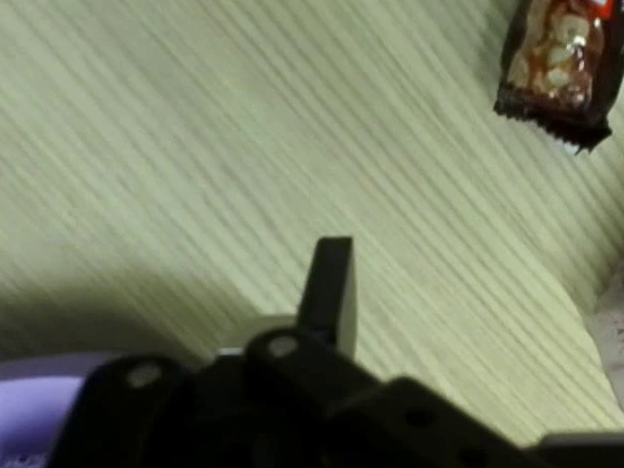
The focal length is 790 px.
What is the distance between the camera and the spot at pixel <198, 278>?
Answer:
24.8 centimeters
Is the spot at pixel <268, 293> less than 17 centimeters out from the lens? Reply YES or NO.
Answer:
NO
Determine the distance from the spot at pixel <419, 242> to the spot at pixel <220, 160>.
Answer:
6.3 centimeters
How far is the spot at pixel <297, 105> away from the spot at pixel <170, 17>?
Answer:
4.1 centimeters
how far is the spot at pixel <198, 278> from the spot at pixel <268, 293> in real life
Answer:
2.2 centimeters
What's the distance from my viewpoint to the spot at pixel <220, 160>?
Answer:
23.0 centimeters
